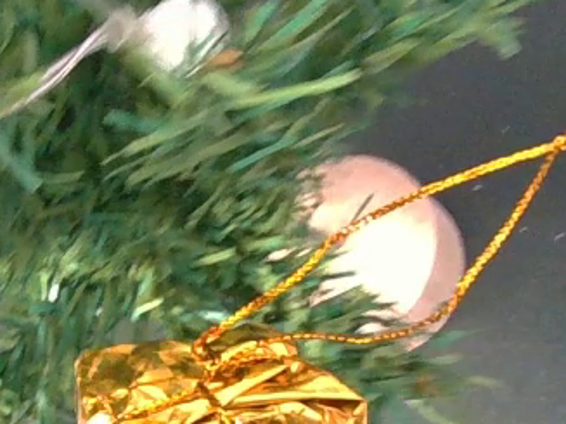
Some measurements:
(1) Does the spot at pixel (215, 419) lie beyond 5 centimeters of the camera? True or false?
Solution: True
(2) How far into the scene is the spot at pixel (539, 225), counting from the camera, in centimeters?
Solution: Roughly 34 centimeters
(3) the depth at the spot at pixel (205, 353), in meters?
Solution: Roughly 0.09 meters
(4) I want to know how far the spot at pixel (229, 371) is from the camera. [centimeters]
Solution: Roughly 9 centimeters
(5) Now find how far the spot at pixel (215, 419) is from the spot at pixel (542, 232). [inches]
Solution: Roughly 11 inches
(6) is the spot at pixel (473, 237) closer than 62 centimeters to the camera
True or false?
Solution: True
